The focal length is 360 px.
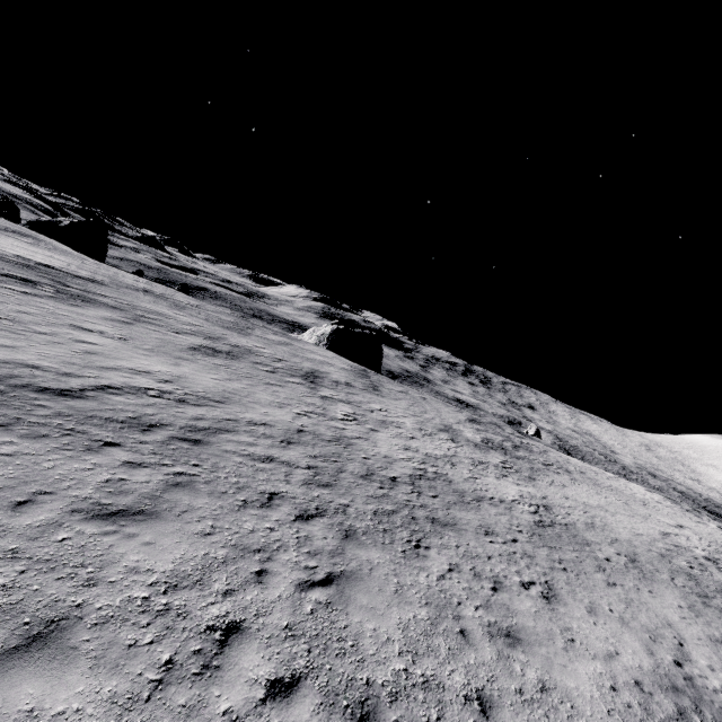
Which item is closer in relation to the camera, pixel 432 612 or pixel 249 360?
pixel 432 612

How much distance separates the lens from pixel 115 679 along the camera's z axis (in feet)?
13.5

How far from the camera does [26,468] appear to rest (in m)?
6.85

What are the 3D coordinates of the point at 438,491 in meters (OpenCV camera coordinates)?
(3.09, 5.20, 14.41)

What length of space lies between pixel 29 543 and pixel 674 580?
2073cm

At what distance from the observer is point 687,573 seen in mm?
15906

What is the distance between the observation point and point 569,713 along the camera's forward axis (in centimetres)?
614

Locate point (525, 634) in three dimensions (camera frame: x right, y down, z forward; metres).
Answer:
(3.52, 5.87, 7.75)

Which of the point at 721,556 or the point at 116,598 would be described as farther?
the point at 721,556

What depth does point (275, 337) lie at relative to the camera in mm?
42312

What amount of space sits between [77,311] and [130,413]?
45.0ft

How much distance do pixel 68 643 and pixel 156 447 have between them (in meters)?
5.60

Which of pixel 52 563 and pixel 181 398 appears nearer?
pixel 52 563

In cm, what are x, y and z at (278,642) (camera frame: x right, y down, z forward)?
(-123, 417, 534)

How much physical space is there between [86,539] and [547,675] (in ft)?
28.1

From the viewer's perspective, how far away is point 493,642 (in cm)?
713

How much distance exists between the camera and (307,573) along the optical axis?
7000 mm

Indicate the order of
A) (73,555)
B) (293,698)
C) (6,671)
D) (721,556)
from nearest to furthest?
(6,671) → (293,698) → (73,555) → (721,556)

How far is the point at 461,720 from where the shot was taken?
5270 millimetres

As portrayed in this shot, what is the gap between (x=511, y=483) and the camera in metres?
19.9

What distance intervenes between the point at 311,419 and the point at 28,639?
1346 centimetres

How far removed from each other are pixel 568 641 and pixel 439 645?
3795 mm

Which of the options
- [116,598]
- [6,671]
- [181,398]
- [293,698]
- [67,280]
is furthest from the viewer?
[67,280]
